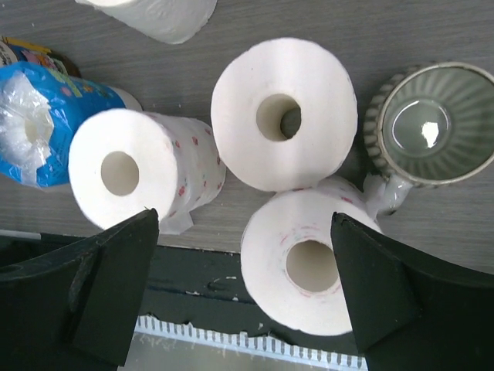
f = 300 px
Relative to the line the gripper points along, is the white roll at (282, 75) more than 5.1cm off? nope
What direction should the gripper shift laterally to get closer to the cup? right
